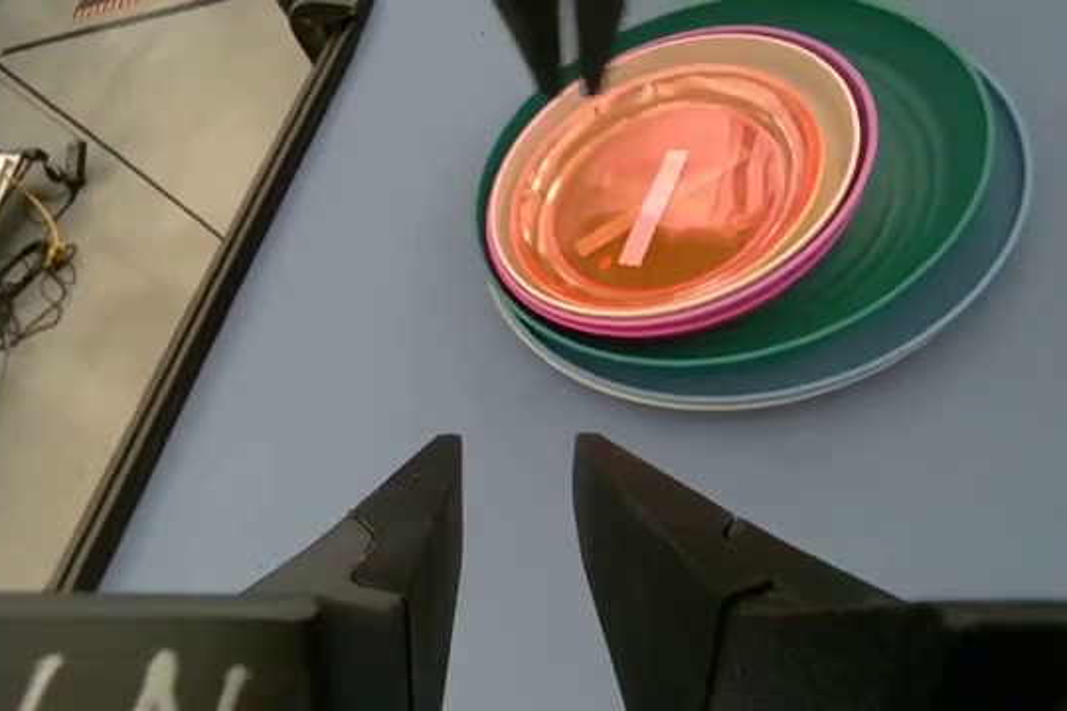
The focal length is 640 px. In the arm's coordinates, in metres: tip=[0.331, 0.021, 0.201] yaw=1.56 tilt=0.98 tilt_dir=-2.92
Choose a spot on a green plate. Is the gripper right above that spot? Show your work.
Green plate: at (933, 168)
Going straight down, the gripper lands at: (644, 659)
Offset right in the image: about 0.164 m
Offset up in the image: about 0.188 m
Image right, in the arm's axes = (cos(yaw), sin(yaw)) = (cos(1.56), sin(1.56)) = (0.011, 1.000)
Image up, in the arm's axes = (-sin(yaw), cos(yaw)) = (-1.000, 0.011)
Move = offset right * image right + offset up * image up = 0.164 * (0.011, 1.000) + 0.188 * (-1.000, 0.011) = (-0.186, 0.166) m
Target = tip + move = (0.331, 0.021) + (-0.186, 0.166) = (0.145, 0.187) m
Distance to move = sqrt((-0.186)^2 + 0.166^2) = 0.249 m
Lined up (within 0.02 m)? 0.249 >= 0.02, so no
